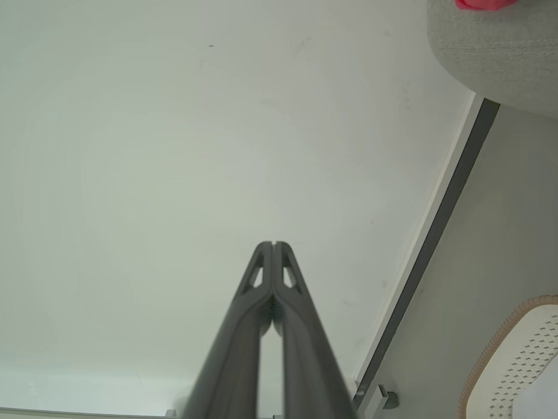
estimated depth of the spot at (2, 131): 56cm
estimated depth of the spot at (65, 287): 75cm
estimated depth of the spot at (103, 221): 67cm
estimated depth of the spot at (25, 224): 66cm
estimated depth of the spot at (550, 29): 18cm
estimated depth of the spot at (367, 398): 101cm
